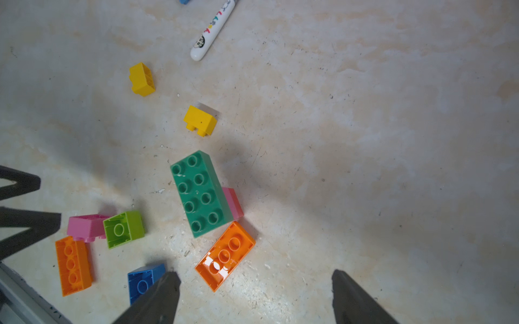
If x-coordinates increased from the right edge toward the left edge, would the orange oblong plastic brick at (x=235, y=243) have a higher x-coordinate than the pink brick at (x=85, y=228)?
Options: yes | no
no
Which way would a fan aimed from the dark green oblong lego brick at (x=200, y=192) at the pink brick at (x=85, y=228) push the air, left or right as seen by the camera?
Options: left | right
left
To approach the blue square plastic brick at (x=143, y=277), should a gripper at the image's centre head left or right in the picture?
Options: right | left
left
Suppose the image is a map with north at the top. Is the dark green oblong lego brick at (x=200, y=192) north of the orange oblong plastic brick at (x=235, y=243)?
Options: no | yes
yes
Printing this photo line by line beginning at the top, would the orange oblong plastic brick at (x=235, y=243) start printing later than the dark green oblong lego brick at (x=200, y=192)?
Options: no | yes
yes
